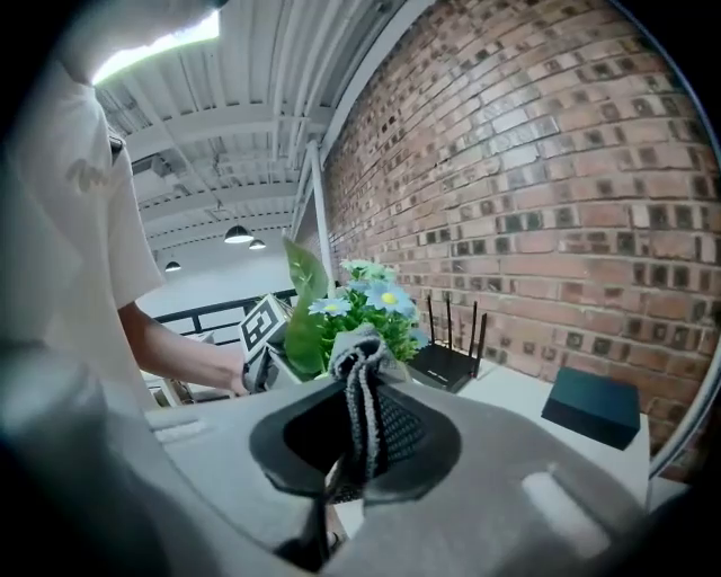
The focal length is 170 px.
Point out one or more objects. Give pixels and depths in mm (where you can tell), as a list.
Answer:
- flowers [372,296]
- bunched grey cloth [363,389]: 90 mm

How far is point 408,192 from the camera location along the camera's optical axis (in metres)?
0.714

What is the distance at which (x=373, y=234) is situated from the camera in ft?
3.479

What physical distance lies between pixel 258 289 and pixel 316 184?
407.2 cm

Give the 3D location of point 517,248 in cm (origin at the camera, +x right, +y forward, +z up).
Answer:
(43.7, 37.4, 11.6)

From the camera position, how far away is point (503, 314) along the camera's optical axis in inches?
17.47

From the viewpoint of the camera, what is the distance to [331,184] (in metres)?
1.564

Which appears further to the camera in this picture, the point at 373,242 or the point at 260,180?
the point at 260,180

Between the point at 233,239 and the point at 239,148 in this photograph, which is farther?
the point at 233,239

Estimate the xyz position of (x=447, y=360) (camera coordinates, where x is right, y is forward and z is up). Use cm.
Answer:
(28.0, 50.0, -22.9)

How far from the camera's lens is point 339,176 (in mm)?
1366

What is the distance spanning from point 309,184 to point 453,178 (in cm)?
250.3

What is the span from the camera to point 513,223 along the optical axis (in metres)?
0.369

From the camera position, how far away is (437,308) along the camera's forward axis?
0.695 meters

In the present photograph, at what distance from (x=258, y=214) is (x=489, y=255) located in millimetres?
5176

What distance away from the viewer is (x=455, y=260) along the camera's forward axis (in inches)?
22.71

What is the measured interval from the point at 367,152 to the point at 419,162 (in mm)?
496

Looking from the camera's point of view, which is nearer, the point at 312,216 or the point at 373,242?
the point at 373,242
